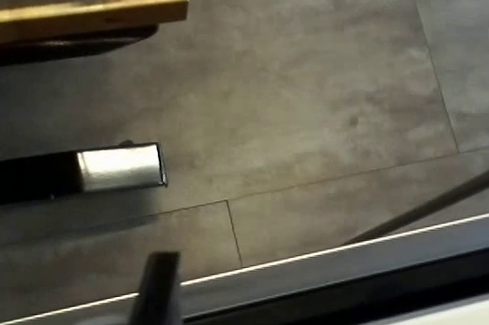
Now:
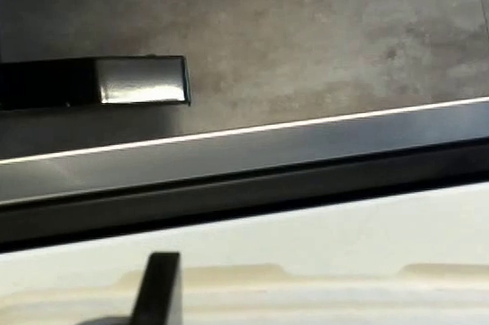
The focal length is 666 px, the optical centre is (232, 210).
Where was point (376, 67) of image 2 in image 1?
[340, 135]
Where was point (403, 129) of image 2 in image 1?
[333, 266]
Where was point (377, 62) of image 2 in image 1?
[341, 131]
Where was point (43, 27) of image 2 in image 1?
[25, 121]
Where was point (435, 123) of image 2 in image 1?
[359, 259]
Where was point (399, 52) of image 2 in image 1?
[361, 120]
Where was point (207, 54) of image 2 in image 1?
[180, 135]
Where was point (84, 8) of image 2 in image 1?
[63, 100]
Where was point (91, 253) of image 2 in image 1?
out of view
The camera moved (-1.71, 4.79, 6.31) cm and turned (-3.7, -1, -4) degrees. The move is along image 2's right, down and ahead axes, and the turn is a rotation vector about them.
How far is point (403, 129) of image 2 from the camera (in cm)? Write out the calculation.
In image 1: (333, 266)
Lens distortion: small
Corrected for the turn = (333, 266) rotated by (3.7, 1, 4) degrees = (342, 230)
Shift in y = 230 - 129 = 101 px
Pixels from centre = 230 - 210 = 20 px
Depth = (focal length * move down - pixels from centre * move ahead) / shift = (666 * 4.79 - 20 * 6.31) / 101 = (3190.14 - 126.2) / 101 = 3063.94 / 101 = 30.3 cm
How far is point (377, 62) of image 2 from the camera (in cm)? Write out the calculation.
In image 1: (341, 131)
Lens distortion: small
Corrected for the turn = (341, 131) rotated by (3.7, 1, 4) degrees = (361, 95)
Shift in y = 95 - 62 = 33 px
Pixels from centre = 95 - 210 = -115 px
Depth = (focal length * move down - pixels from centre * move ahead) / shift = (666 * 4.79 - (-115) * 6.31) / 33 = (3190.14 - (-725.65)) / 33 = 3915.79 / 33 = 118.7 cm
